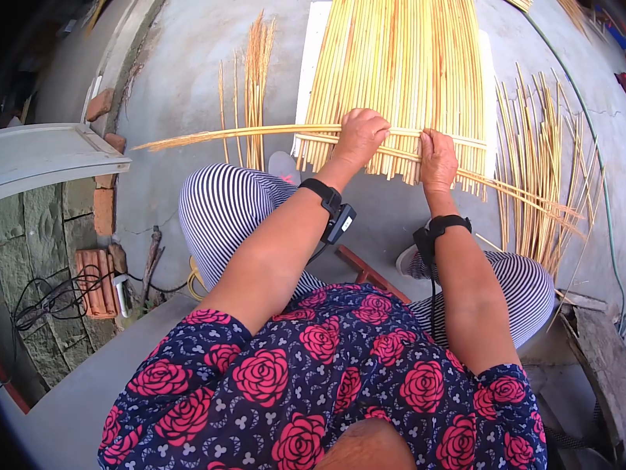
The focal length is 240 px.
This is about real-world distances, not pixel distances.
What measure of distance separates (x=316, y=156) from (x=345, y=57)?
0.738 feet

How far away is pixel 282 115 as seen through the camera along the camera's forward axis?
0.657m

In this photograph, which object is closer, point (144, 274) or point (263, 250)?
point (263, 250)

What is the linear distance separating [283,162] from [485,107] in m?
0.544

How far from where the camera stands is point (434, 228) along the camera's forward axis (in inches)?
13.83

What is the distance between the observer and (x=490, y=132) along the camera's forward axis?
1.245ft

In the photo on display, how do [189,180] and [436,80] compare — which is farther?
[436,80]

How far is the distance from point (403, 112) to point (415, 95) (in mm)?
48

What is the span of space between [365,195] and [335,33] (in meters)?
0.480

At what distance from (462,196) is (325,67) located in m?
0.546

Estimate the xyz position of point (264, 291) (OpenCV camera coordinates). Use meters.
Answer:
(-0.052, 0.059, 0.246)

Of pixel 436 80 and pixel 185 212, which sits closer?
pixel 185 212

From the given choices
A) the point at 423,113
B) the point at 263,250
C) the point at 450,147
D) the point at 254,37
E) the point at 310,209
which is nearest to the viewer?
the point at 263,250

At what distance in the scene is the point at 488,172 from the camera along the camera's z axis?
403mm

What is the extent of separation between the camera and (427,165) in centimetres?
37.4

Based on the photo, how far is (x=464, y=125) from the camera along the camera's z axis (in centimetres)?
38.7

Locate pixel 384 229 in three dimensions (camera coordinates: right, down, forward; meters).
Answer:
(0.217, -0.017, 0.708)

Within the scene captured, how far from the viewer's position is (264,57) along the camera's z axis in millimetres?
613

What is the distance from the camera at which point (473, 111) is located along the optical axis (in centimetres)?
37.4

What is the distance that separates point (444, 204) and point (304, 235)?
9.36 inches

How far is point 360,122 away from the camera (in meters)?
0.366

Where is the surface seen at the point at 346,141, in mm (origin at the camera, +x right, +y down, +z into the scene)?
(53, -154, 374)

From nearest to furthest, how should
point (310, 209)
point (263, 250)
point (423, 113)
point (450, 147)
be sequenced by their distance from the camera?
1. point (263, 250)
2. point (310, 209)
3. point (450, 147)
4. point (423, 113)
